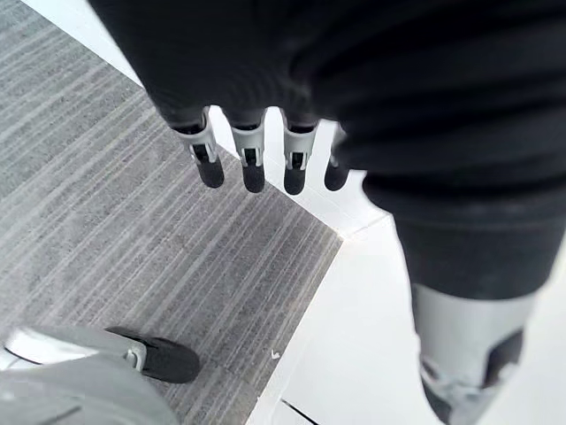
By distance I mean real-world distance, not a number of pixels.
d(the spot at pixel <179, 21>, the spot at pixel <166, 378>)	60.3 cm
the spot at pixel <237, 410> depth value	54.3 cm
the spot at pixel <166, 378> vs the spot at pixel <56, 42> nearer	The spot at pixel <166, 378>
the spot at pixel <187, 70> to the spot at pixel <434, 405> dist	12.7 cm
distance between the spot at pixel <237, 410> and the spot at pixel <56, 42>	93.8 cm
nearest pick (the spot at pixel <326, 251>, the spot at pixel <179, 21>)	The spot at pixel <179, 21>
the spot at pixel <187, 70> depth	7.6 cm
